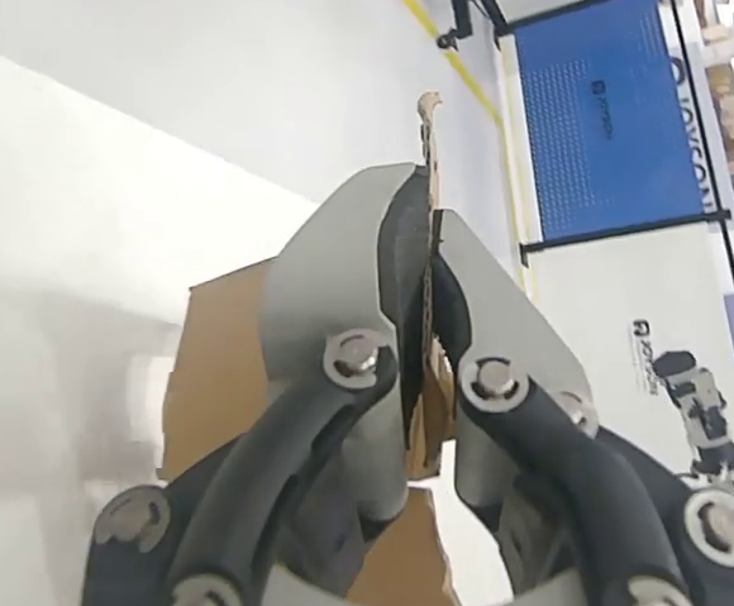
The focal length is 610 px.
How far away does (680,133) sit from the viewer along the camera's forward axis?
3.231 m

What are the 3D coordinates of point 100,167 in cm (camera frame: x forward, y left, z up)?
(27.0, 11.7, 5.9)

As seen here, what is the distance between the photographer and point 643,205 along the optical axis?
328.8 cm

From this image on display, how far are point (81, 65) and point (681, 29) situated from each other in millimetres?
3598

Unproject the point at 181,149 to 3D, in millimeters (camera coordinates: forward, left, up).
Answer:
(315, 96, 79)

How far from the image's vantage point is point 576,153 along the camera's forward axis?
11.549ft

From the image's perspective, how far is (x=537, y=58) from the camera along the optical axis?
3.722 metres

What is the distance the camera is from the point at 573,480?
7.3cm

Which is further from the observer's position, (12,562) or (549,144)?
(549,144)

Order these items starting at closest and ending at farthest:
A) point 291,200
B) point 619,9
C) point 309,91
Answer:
point 291,200
point 309,91
point 619,9

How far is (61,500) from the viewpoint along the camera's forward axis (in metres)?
0.246

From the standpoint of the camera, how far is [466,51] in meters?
3.109

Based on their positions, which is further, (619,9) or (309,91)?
(619,9)

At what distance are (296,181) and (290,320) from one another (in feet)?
4.830

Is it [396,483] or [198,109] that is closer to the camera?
[396,483]

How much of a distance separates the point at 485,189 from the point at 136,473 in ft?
9.834

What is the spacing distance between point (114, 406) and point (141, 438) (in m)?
0.021

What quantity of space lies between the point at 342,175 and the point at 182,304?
4.847 feet

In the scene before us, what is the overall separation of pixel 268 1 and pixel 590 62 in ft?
8.949

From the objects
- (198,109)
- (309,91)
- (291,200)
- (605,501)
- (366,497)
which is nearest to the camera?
(605,501)

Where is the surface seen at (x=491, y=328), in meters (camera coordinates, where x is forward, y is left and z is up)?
(0.099, -0.020, -0.004)

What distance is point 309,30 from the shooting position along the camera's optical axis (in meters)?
1.660

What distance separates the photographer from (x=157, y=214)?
0.980ft
